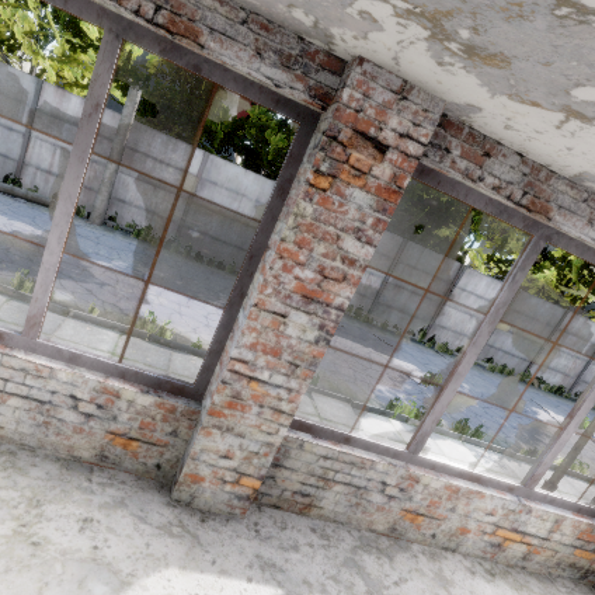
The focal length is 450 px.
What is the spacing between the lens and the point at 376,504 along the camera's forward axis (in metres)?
3.86

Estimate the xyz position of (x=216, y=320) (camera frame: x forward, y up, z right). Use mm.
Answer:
(11316, -613, -2091)

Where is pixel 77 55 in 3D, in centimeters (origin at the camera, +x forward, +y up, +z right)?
(2118, 1145, -1049)

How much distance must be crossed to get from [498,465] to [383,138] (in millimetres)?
9760

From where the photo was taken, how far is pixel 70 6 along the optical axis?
2493 mm

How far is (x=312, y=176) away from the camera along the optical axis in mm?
2730

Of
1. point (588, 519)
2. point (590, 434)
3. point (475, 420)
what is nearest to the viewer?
point (588, 519)

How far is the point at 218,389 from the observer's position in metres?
3.02

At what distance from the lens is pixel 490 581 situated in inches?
159

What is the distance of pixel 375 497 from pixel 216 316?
8.37 meters

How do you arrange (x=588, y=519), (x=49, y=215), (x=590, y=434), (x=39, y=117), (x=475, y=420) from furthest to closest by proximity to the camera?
(x=39, y=117) → (x=49, y=215) → (x=475, y=420) → (x=590, y=434) → (x=588, y=519)

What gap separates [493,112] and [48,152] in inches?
655

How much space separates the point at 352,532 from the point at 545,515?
188 centimetres

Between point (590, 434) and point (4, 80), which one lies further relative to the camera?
point (4, 80)

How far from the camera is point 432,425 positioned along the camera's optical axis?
387cm

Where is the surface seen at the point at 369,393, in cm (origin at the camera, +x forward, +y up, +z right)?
(1109, -239, 174)

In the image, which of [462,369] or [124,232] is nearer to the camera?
[462,369]

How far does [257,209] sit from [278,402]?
15.0m

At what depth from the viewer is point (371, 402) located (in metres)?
10.6

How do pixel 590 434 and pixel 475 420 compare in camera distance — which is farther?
pixel 475 420

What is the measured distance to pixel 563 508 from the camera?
4476mm

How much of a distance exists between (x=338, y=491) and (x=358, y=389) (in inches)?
291

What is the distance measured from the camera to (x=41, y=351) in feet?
9.85
